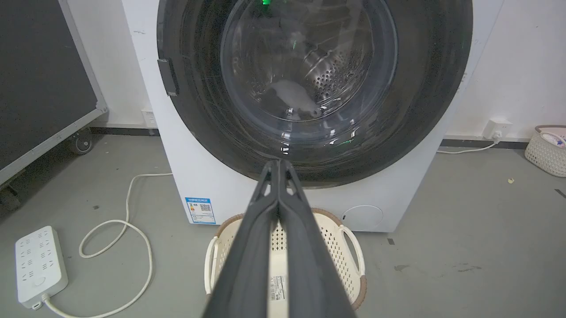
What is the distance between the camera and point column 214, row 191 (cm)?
about 56.6 cm
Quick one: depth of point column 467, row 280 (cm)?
about 54.9 cm
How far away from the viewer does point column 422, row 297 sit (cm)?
about 51.8 cm
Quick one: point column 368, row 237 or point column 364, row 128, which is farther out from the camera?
point column 368, row 237
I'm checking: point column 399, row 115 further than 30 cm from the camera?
yes
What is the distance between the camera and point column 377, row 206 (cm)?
about 57.4 cm
